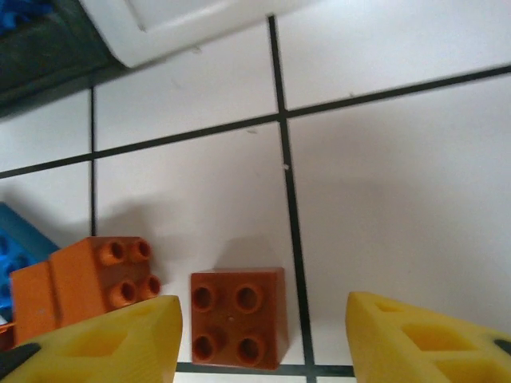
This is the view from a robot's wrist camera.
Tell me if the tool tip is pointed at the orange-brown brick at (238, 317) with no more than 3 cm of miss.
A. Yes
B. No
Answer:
A. Yes
